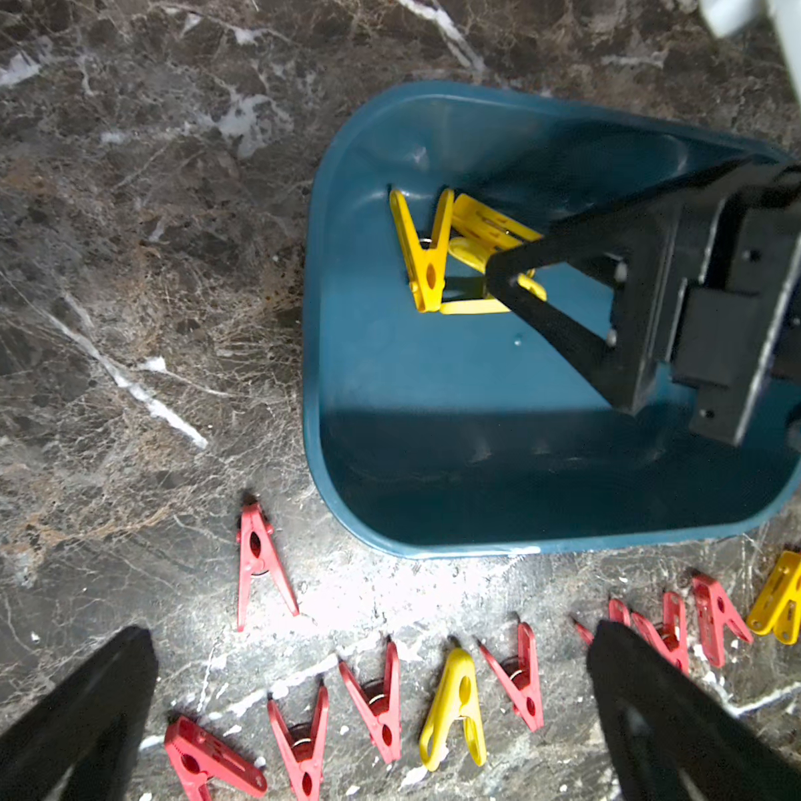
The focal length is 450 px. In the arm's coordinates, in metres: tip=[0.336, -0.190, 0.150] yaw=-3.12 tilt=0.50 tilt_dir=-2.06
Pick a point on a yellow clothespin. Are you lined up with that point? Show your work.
Yellow clothespin: pixel (780, 602)
Where the gripper would land: (298, 485)
Gap right in the picture ≈ 0.312 m
Gap up in the picture ≈ -0.091 m
Picture right, in the arm's axes = (cos(yaw), sin(yaw)) = (cos(-3.12), sin(-3.12)) = (-1.000, -0.022)
Picture up, in the arm's axes = (-sin(yaw), cos(yaw)) = (0.022, -1.000)
Move = gap right × picture right + gap up × picture up = 0.312 × (-1.000, -0.022) + (-0.091) × (0.022, -1.000) = (-0.314, 0.084) m
New position = tip + move = (0.336, -0.190) + (-0.314, 0.084) = (0.022, -0.106) m
Distance to move = √((-0.314)² + 0.084²) = 0.325 m
Lined up (within 0.02 m)? 0.325 ≥ 0.02, so no
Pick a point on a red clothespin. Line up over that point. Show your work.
Red clothespin: pixel (201, 757)
Where the gripper would land: (298, 485)
Gap right in the picture ≈ -0.048 m
Gap up in the picture ≈ -0.116 m
Picture right, in the arm's axes = (cos(yaw), sin(yaw)) = (cos(-3.12), sin(-3.12)) = (-1.000, -0.022)
Picture up, in the arm's axes = (-sin(yaw), cos(yaw)) = (0.022, -1.000)
Move = gap right × picture right + gap up × picture up = -0.048 × (-1.000, -0.022) + (-0.116) × (0.022, -1.000) = (0.045, 0.117) m
New position = tip + move = (0.336, -0.190) + (0.045, 0.117) = (0.381, -0.073) m
Distance to move = √(0.045² + 0.117²) = 0.125 m
Lined up already (within 0.02 m)? 0.125 ≥ 0.02, so no
